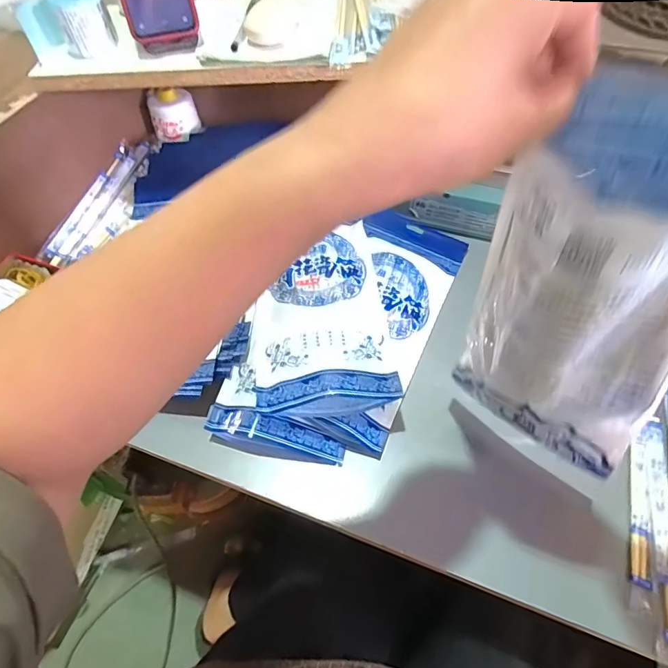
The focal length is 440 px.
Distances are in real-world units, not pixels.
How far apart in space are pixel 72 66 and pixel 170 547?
863mm

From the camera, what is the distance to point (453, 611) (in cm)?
48.8

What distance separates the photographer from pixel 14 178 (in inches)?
22.17

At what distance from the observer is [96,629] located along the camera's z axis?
0.845 m

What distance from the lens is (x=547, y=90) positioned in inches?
6.65

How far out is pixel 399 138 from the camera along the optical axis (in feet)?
0.477

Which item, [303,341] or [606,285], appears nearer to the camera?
[606,285]

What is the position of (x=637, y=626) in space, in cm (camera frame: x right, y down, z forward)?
(24.2, 23.3, 36.3)

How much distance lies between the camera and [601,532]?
403 millimetres

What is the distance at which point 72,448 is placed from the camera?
20.3cm

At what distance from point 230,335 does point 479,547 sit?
1.069 feet

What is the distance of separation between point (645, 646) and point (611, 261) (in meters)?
0.334

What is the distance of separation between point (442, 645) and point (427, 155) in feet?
1.690

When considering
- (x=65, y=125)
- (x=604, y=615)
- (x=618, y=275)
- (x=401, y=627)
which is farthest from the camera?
(x=65, y=125)

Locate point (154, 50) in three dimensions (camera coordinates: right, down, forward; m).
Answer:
(-0.218, -0.344, 0.524)

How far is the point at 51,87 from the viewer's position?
20.08 inches

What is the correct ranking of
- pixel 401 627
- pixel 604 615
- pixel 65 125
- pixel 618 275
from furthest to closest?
pixel 65 125, pixel 401 627, pixel 604 615, pixel 618 275

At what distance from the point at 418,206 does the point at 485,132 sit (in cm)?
46.7

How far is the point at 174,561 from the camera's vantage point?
90.0 centimetres

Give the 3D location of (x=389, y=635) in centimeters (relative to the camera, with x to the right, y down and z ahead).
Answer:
(6.1, 33.2, 49.6)

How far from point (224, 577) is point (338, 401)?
554 millimetres

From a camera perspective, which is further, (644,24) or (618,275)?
(644,24)

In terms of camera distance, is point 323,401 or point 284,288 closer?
point 323,401
